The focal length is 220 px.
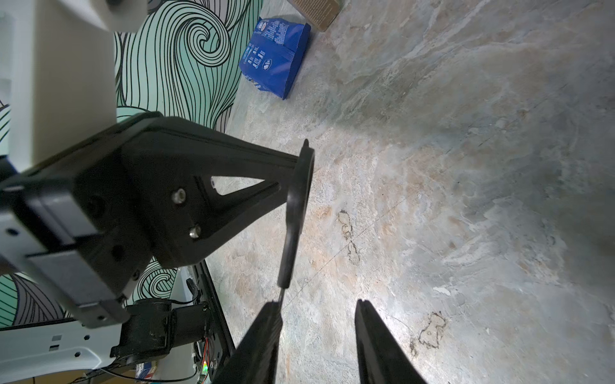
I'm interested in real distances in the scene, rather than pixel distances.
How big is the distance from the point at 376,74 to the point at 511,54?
0.110m

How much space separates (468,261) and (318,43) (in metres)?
0.302

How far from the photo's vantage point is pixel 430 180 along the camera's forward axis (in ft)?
0.582

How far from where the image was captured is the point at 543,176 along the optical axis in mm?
132

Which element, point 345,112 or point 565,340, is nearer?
point 565,340

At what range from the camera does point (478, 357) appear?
0.142m

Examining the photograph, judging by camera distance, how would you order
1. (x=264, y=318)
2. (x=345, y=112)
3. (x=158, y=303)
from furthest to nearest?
(x=158, y=303), (x=345, y=112), (x=264, y=318)

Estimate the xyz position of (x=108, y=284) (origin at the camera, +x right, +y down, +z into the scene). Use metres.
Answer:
(-0.080, 0.035, 0.084)

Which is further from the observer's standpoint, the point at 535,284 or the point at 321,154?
the point at 321,154

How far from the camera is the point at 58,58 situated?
74mm

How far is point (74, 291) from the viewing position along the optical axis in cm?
8.2

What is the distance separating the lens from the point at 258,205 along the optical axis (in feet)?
0.397

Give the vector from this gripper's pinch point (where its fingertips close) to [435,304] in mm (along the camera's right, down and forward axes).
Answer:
(92, 31, 68)

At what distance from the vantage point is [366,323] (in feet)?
0.238

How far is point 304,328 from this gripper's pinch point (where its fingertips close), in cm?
18.9

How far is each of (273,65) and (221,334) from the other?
1.465ft

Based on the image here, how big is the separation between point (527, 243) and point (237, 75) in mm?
616

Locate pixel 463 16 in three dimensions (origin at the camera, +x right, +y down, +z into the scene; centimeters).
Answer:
(12.2, -13.1, 17.5)

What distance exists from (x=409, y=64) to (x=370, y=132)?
67mm

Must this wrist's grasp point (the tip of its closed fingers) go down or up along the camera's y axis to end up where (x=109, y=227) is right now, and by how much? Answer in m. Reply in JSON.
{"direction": "up", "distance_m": 0.037}

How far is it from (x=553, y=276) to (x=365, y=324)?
13.1cm

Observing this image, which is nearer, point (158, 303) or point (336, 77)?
point (336, 77)

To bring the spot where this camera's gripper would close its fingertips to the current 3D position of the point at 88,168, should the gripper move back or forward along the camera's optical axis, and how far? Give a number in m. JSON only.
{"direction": "back", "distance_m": 0.021}

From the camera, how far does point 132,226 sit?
3.74 inches

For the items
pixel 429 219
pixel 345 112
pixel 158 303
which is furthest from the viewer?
pixel 158 303

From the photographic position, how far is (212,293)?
447 mm

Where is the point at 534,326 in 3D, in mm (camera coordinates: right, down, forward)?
(130, 75, 127)
